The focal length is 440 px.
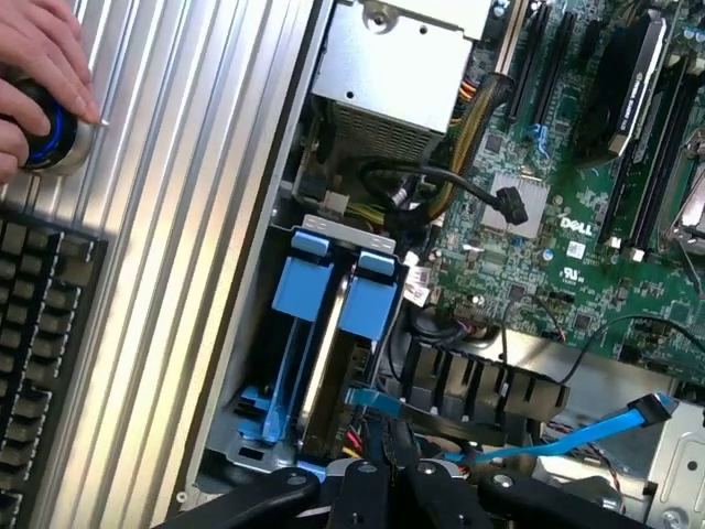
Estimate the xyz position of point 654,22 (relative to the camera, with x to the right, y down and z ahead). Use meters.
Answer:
(0.190, -0.155, 0.269)

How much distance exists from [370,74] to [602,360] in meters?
0.310

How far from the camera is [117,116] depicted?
357 millimetres

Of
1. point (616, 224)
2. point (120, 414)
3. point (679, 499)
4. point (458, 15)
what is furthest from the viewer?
point (120, 414)

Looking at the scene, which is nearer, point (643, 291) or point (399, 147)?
point (399, 147)

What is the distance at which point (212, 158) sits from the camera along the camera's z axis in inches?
14.17

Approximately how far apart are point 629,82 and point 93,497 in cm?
51.5

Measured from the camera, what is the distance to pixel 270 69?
1.178 feet

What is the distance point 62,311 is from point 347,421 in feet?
0.852

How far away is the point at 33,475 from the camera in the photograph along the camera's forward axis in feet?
1.145

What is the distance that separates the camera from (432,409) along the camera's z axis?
26.7 centimetres

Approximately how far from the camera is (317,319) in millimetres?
213

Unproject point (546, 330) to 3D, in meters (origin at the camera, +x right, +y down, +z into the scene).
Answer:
(0.157, 0.049, 0.346)

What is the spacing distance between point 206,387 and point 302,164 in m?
0.114

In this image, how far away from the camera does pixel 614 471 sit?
254 mm

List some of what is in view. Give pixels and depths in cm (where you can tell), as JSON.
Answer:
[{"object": "light blue data cable", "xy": [572, 435]}, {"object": "keyboard", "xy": [44, 331], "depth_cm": 32.9}, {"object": "blue carrier", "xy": [331, 292], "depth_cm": 21.2}]

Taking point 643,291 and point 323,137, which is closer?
point 323,137

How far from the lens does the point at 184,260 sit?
362 mm
